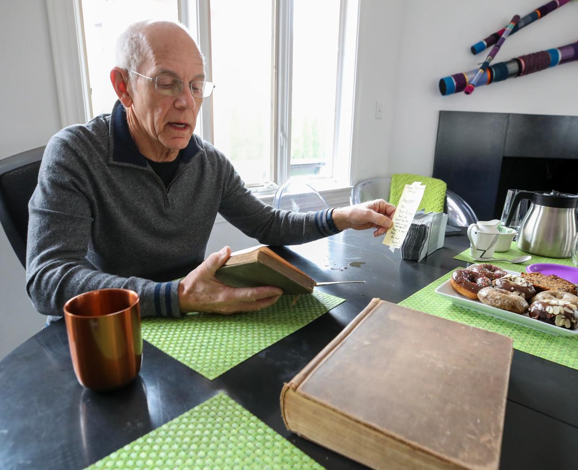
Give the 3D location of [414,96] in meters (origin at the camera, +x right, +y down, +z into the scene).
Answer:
(0.99, -1.10, 3.14)

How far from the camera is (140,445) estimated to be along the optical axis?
48 centimetres

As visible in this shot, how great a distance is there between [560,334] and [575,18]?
265 cm

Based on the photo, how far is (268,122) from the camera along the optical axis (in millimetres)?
2570

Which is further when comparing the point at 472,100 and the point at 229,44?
the point at 472,100

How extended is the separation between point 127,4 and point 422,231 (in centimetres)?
170

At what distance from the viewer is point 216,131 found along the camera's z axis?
2.30 m

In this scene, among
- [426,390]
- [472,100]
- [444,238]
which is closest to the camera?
[426,390]

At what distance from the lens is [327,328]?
77 cm

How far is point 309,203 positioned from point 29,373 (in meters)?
1.55

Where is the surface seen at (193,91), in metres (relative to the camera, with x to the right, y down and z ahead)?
(-0.27, -0.41, 1.13)

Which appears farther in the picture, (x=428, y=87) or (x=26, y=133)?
(x=428, y=87)

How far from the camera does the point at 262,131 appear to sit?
8.41ft

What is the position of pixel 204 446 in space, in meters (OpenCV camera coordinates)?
(-0.10, 0.25, 0.47)

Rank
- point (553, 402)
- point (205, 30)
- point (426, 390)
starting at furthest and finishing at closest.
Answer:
point (205, 30)
point (553, 402)
point (426, 390)

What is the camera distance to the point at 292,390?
19.3 inches

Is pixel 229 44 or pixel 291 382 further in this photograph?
pixel 229 44

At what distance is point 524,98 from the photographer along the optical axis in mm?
2705

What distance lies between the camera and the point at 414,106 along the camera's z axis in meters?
3.15

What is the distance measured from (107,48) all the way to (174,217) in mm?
1113

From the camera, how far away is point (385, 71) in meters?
3.07

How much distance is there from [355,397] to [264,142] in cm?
228

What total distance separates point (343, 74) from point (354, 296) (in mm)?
2414
